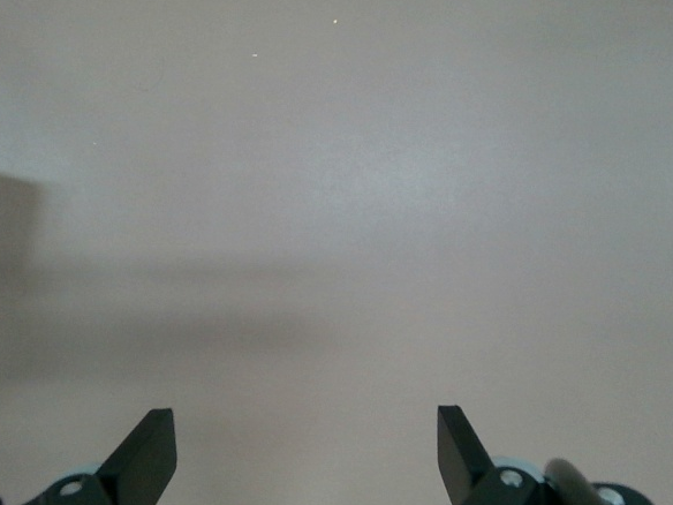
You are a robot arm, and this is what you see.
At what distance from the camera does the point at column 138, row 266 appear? 0.600 metres
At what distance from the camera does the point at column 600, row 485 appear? 0.099 metres
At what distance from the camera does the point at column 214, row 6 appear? 0.572 metres
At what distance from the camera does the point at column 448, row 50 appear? 0.583 metres
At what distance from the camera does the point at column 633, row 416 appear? 0.632 metres
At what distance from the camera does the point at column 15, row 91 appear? 0.576 metres
